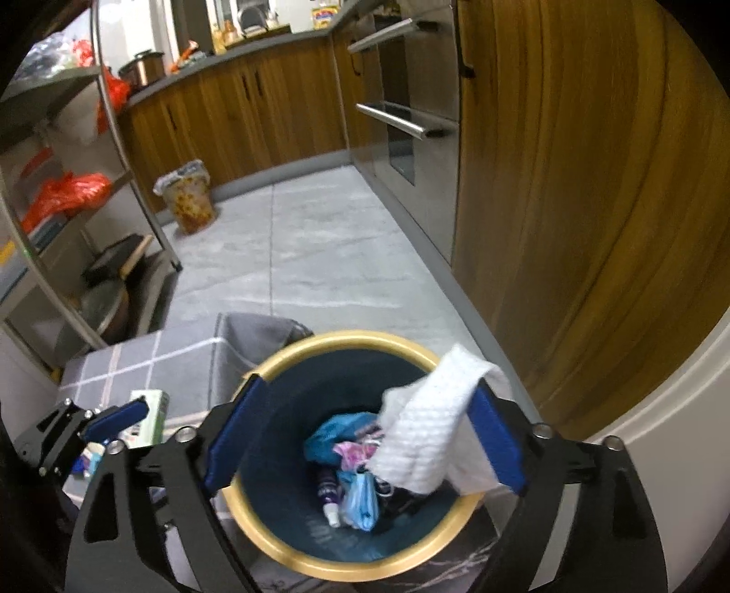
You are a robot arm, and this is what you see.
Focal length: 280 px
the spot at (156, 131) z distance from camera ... 93.5 cm
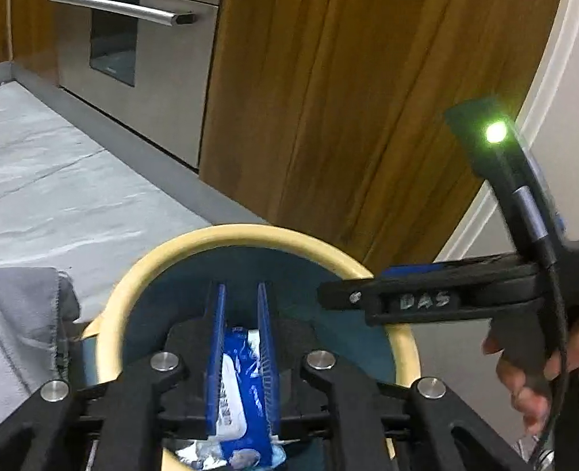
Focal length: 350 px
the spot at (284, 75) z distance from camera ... 46.4 cm
